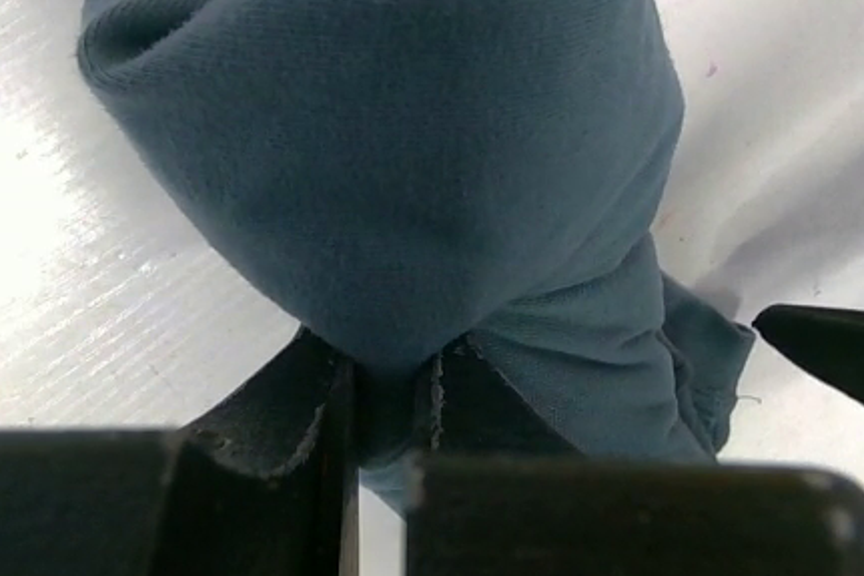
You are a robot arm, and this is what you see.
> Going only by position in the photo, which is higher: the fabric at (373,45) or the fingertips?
The fabric at (373,45) is higher in the photo.
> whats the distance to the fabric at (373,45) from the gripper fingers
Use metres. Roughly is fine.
The fabric is 0.06m away.
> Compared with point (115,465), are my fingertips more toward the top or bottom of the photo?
The fingertips are closer to the top edge than point (115,465).
